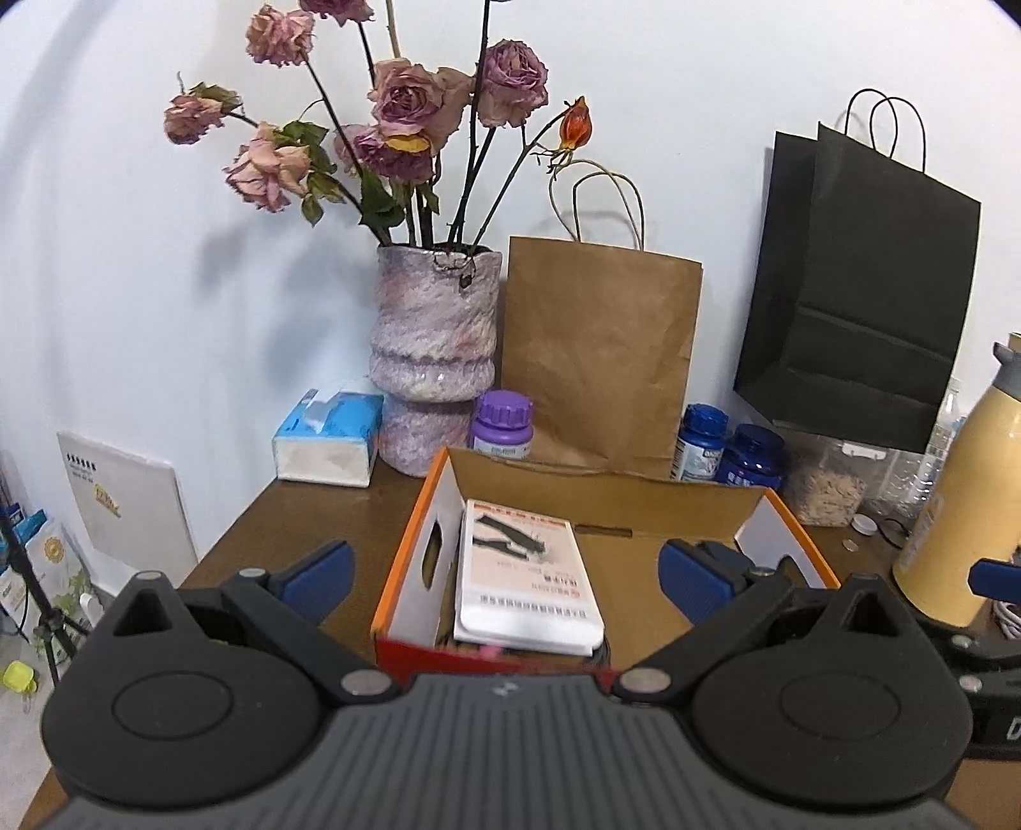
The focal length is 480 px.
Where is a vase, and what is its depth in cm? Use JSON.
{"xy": [434, 332], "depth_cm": 42.9}
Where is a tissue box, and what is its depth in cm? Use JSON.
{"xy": [327, 442], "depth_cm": 45.0}
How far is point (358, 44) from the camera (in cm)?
41.4
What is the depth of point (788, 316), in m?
0.414
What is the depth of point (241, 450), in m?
0.662
